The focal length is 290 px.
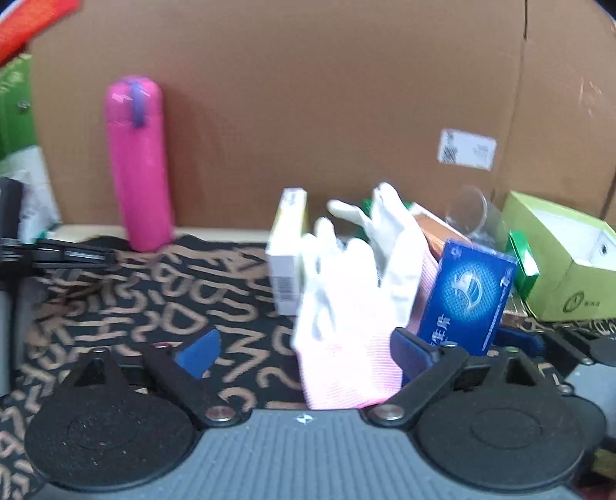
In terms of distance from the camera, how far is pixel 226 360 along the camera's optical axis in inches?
8.20

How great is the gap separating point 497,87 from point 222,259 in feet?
1.30

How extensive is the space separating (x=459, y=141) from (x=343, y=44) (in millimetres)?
183

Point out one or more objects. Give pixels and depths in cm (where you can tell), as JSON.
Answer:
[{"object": "pink flask", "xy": [139, 165], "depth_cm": 27.1}, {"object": "blue box", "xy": [468, 298]}, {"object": "black letter-patterned cloth", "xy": [135, 307], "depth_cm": 23.7}, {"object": "cardboard wall", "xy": [327, 96], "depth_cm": 27.9}]

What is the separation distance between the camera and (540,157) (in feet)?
0.97

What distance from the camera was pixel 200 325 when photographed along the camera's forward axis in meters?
0.23

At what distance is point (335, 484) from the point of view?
0.128 feet

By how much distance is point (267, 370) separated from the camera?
8.07 inches

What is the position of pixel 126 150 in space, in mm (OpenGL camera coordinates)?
(-198, 122, -256)

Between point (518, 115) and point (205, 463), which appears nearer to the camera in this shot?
point (205, 463)

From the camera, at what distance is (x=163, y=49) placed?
23.3 centimetres

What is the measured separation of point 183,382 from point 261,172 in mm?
302

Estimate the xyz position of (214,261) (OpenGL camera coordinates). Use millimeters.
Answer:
(-98, -1, -301)

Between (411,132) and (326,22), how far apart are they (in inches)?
6.36

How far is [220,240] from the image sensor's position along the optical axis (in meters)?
0.33

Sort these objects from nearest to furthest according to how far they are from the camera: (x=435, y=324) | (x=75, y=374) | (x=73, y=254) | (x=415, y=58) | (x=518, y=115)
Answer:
(x=75, y=374) → (x=435, y=324) → (x=73, y=254) → (x=415, y=58) → (x=518, y=115)

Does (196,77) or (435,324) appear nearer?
(435,324)

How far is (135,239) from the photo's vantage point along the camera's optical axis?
0.32 meters
